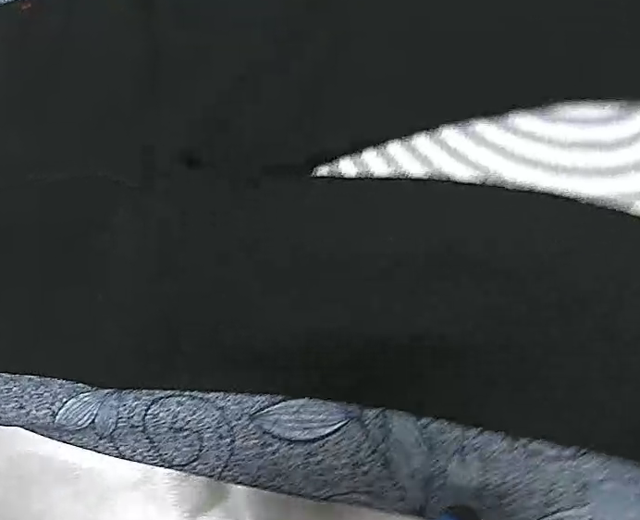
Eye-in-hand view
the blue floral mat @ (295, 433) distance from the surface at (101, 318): 11 centimeters.
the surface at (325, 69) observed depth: 29 centimeters.
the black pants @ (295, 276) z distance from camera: 26 centimeters.
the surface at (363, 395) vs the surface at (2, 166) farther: The surface at (2, 166).
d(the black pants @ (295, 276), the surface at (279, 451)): 8 centimeters.
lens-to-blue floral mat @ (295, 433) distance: 26 centimeters.
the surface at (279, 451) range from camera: 26 centimeters.
